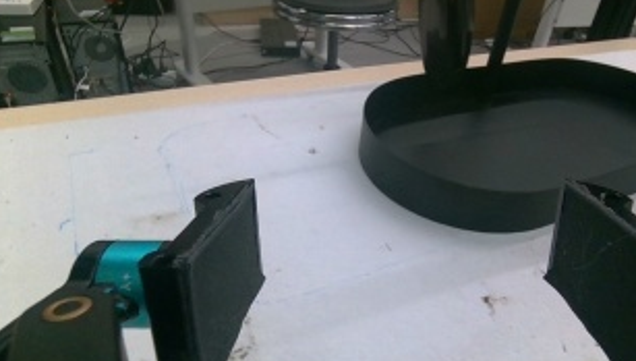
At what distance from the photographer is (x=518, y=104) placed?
15.29 inches

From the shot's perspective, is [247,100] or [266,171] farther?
[247,100]

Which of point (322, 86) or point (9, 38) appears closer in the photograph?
point (322, 86)

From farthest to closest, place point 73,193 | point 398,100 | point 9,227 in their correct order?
point 398,100, point 73,193, point 9,227

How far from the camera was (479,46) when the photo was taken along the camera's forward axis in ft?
7.87

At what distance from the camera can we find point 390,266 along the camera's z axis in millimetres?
226

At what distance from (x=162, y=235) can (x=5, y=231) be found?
7.7 centimetres

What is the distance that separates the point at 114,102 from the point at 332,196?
0.20 meters

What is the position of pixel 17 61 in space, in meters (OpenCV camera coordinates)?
(-0.749, -0.297, 1.231)

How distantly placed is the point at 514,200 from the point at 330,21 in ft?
2.95

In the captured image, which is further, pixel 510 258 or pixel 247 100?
pixel 247 100

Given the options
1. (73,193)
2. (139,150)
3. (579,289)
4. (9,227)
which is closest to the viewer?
(579,289)

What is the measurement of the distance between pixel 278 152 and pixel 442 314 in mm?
159

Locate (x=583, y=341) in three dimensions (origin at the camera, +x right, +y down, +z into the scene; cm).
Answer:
(12.1, 7.3, 18.9)

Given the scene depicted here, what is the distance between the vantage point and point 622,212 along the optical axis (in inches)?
3.28

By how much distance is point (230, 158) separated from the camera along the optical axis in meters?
0.30

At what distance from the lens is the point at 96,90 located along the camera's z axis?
59.45 inches

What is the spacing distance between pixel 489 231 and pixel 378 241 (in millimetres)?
66

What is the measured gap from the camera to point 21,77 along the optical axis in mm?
1252

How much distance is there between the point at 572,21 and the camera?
2.05 m

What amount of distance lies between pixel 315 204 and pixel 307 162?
0.147ft

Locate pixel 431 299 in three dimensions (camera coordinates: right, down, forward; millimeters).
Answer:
(55, 57, 208)

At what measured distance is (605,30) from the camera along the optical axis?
1219 millimetres
